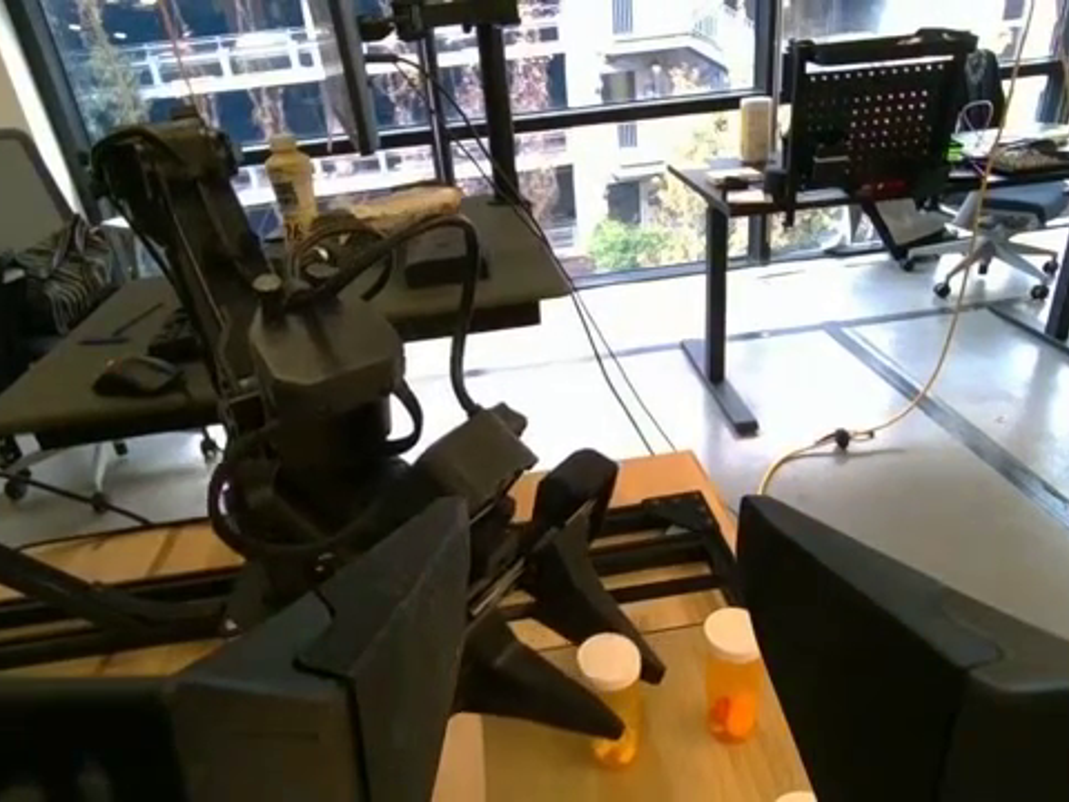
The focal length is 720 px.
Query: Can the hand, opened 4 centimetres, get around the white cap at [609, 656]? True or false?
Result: True
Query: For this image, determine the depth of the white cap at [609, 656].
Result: About 30.7 centimetres
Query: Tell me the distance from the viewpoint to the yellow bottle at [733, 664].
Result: About 31.2 centimetres
